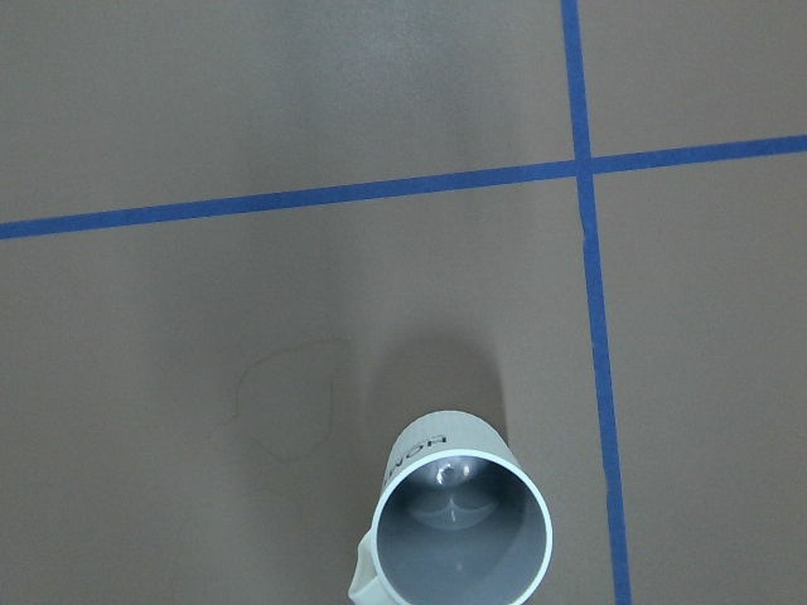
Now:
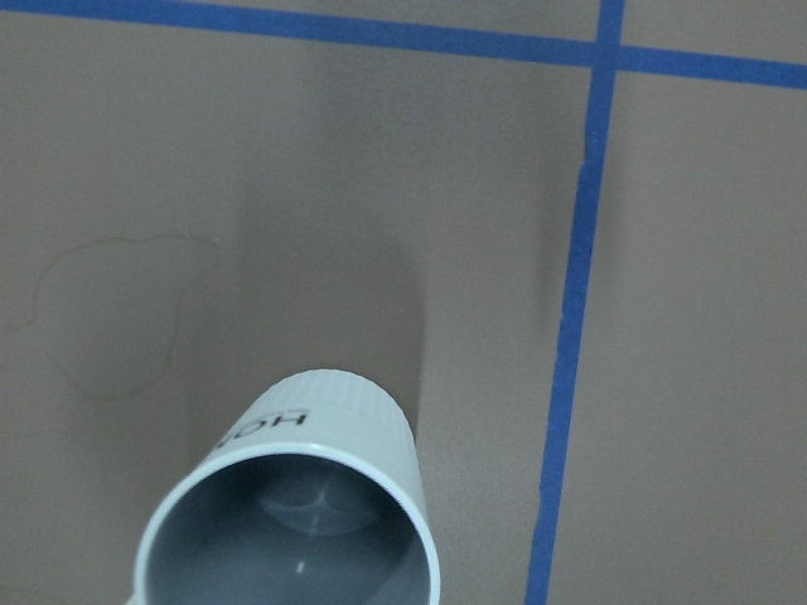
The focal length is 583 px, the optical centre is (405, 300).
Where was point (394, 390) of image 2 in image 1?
[485, 411]
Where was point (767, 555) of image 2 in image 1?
[755, 467]
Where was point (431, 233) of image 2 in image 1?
[486, 310]
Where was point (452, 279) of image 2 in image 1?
[505, 334]
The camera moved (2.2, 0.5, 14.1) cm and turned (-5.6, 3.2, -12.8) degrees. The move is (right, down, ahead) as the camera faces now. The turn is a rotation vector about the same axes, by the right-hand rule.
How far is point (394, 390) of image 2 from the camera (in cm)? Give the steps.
Match in image 1: (485, 411)
Lens distortion: small
Corrected for the turn = (485, 411) rotated by (5.6, -3.2, 12.8) degrees = (432, 364)
Disparity in x = 432 - 394 = 38 px
Pixels from centre = 432 - 405 = 27 px
Depth = (focal length · move right - pixels from centre · move ahead) / disparity = (583 · 2.2 - 27 · 14.1) / 38 = (1282.6 - 380.7) / 38 = 901.9 / 38 = 23.7 cm
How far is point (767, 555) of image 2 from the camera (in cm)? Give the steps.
Match in image 1: (755, 467)
Lens distortion: small
Corrected for the turn = (755, 467) rotated by (5.6, -3.2, 12.8) degrees = (667, 468)
Disparity in x = 667 - 767 = -100 px
Pixels from centre = 667 - 405 = 262 px
Depth = (focal length · move right - pixels from centre · move ahead) / disparity = (583 · 2.2 - 262 · 14.1) / (-100) = (1282.6 - 3694.2) / (-100) = -2411.6 / (-100) = 24.1 cm
